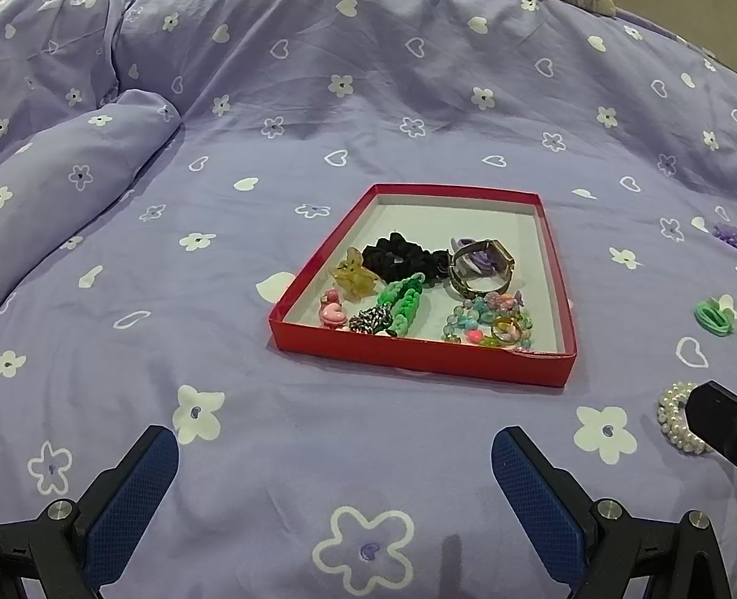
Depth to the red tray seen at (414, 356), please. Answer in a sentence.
The depth is 23.6 centimetres.
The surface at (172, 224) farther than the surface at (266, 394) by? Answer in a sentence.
That's about 21.8 centimetres.
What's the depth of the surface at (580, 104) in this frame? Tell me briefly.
Roughly 53.6 centimetres from the viewpoint.
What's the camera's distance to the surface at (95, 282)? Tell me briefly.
Maybe 34.4 centimetres.
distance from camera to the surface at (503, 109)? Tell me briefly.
55.9 centimetres.
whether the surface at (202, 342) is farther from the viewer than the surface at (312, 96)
no
